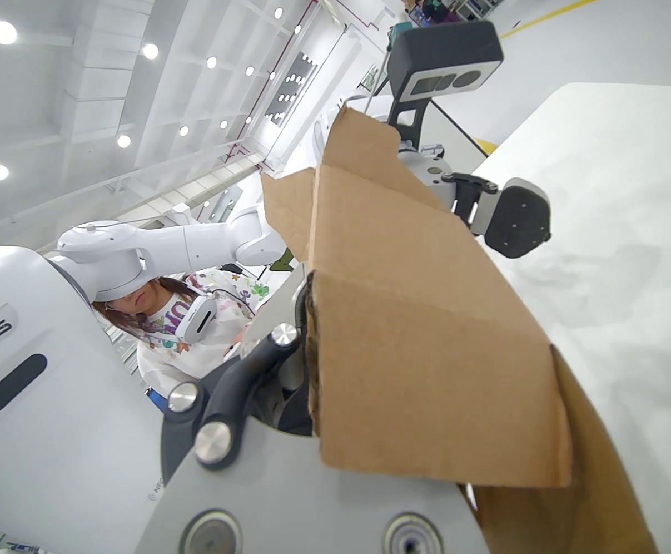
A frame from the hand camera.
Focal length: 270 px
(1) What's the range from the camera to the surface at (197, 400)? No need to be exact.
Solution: about 0.07 m
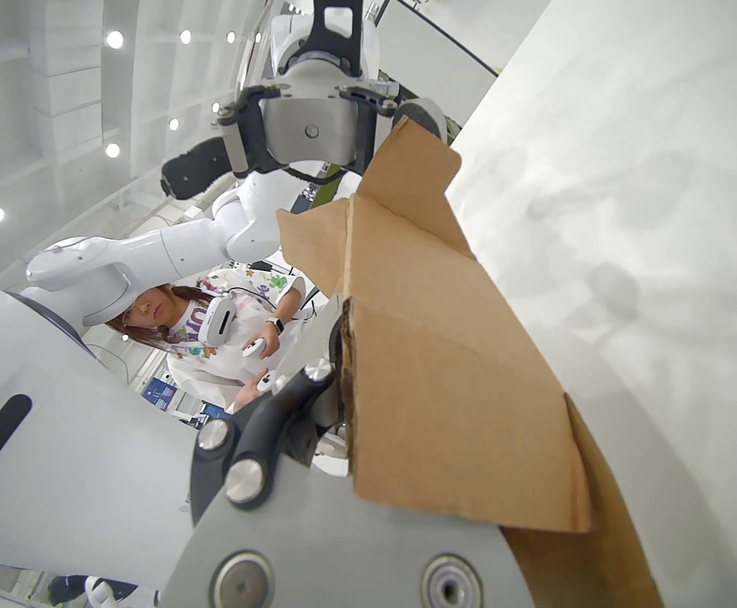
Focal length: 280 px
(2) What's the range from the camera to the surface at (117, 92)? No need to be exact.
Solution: about 3.49 m
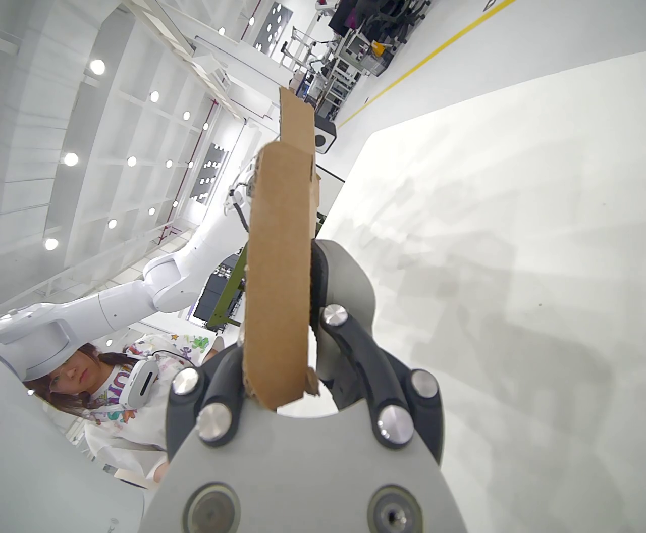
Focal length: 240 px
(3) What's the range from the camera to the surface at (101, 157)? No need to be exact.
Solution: about 3.90 m
